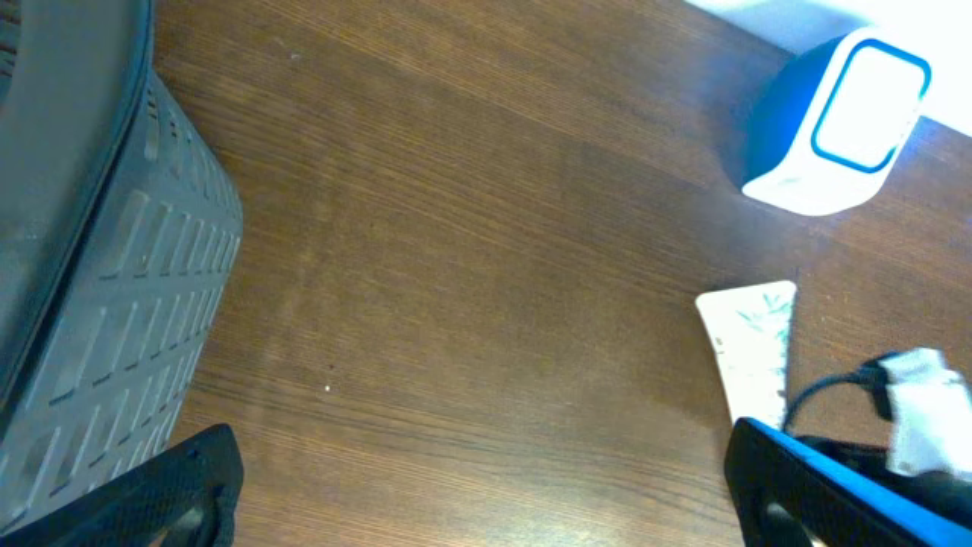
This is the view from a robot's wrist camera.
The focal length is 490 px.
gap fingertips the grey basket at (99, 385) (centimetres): 14.5
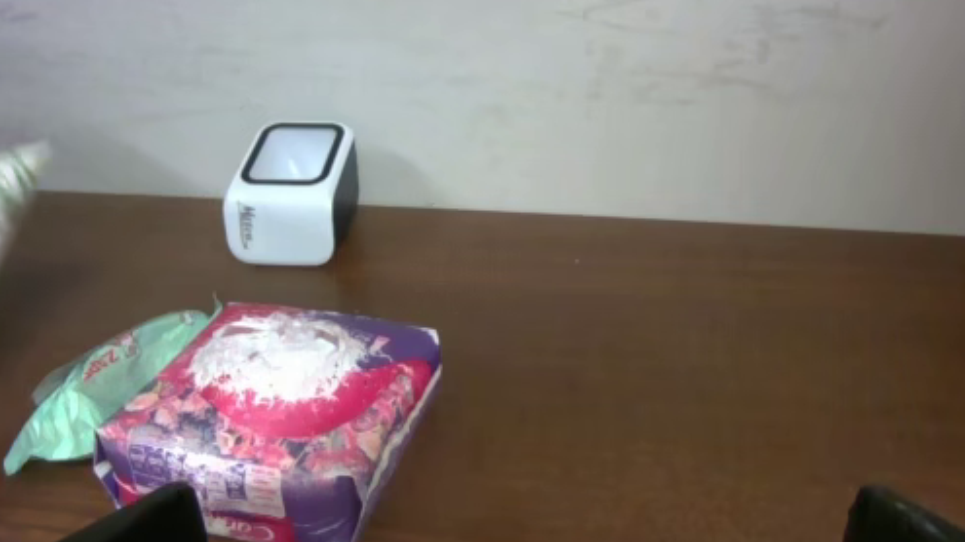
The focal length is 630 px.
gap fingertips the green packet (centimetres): 31.8
